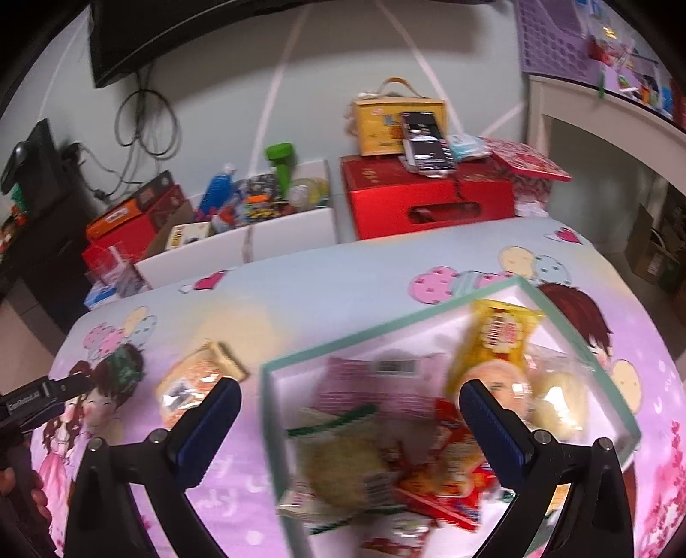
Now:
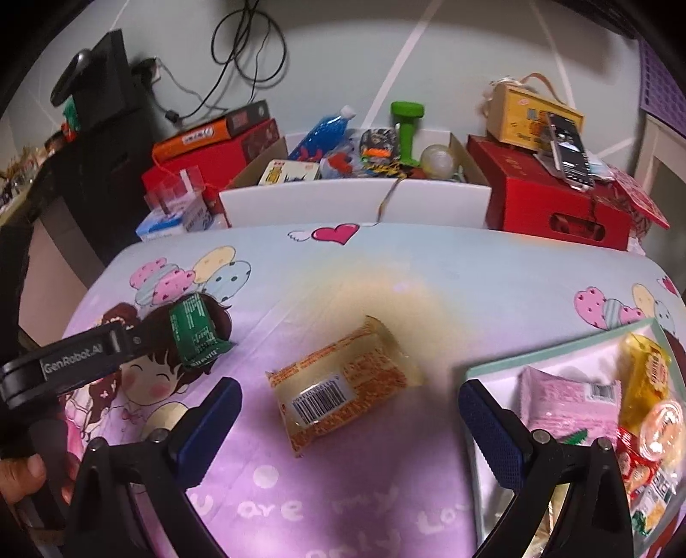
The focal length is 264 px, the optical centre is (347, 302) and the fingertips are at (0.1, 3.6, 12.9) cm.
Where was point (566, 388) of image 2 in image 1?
[346, 368]
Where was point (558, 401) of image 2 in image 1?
[333, 381]
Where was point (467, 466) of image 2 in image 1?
[269, 440]
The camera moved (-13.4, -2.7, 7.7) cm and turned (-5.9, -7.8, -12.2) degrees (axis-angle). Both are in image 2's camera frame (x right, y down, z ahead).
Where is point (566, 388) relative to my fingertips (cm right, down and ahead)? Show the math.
Same point in image 1: (346, 368)
Lens distortion: too large to triangulate
Depth by eye ≈ 13.1 cm
Right of the camera ≈ 15.4 cm
Down from the camera ≈ 6.0 cm
Offset = (right, down, depth) - fingertips = (15.4, 6.0, 13.1) - (0.1, 3.6, 12.9) = (15.3, 2.4, 0.2) cm
Between the fingers? no
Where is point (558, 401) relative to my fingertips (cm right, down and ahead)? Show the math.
Same point in image 1: (333, 381)
Lens distortion: too large to triangulate
Depth by eye ≈ 12.8 cm
Right of the camera ≈ 14.4 cm
Down from the camera ≈ 6.8 cm
Offset = (right, down, depth) - fingertips = (14.4, 6.8, 12.8) - (0.1, 3.6, 12.9) = (14.3, 3.2, -0.1) cm
Between the fingers? no
